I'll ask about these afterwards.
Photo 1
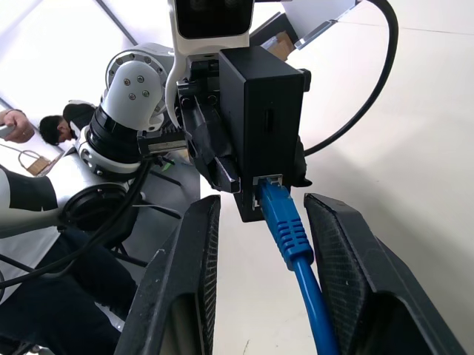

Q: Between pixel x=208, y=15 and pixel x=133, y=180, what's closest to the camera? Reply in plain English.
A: The nearer to the camera, of pixel x=208, y=15 and pixel x=133, y=180, is pixel x=208, y=15.
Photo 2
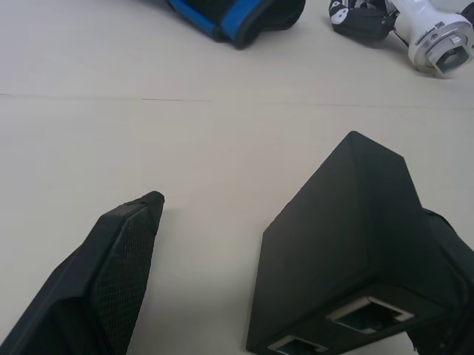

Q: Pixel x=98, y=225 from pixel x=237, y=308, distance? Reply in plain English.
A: Taking depth into account, pixel x=98, y=225 and pixel x=237, y=308 are 5.1 centimeters apart.
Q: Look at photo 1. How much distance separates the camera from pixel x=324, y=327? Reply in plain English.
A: The camera sees pixel x=324, y=327 at a depth of 6.9 centimeters.
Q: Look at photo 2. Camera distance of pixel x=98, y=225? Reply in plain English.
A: The z-distance from the camera to pixel x=98, y=225 is 7.0 centimeters.
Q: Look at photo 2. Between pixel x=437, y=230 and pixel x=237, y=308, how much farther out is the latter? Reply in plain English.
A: The depth offset of pixel x=237, y=308 relative to pixel x=437, y=230 is 2.8 centimeters.
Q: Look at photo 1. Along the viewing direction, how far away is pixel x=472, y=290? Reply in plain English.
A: Pixel x=472, y=290 appears at a camera distance of 16.8 centimeters.
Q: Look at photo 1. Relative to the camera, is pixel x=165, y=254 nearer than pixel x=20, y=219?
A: yes
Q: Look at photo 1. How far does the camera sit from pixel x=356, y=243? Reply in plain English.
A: The picture puts pixel x=356, y=243 at a depth of 6.6 centimeters.
